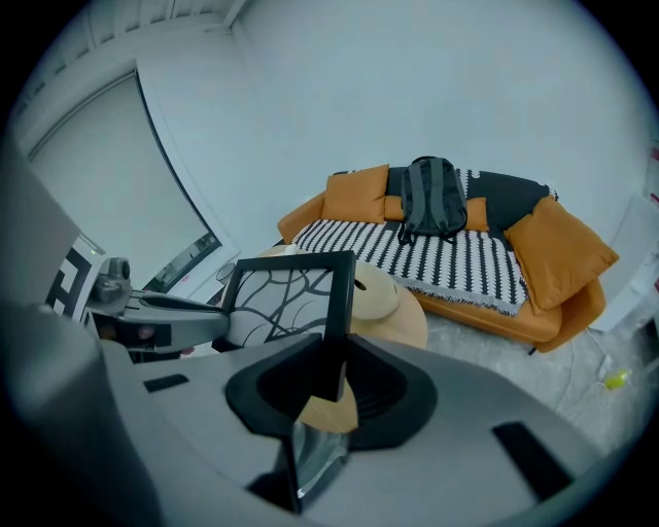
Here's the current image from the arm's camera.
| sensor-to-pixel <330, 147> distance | 109.2 cm |
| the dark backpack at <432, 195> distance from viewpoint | 68.6 cm |
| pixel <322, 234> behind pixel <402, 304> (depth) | 61.1 cm |
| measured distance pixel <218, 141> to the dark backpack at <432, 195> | 176.5 cm |
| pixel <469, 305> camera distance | 45.3 cm |
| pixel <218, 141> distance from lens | 100.9 cm |
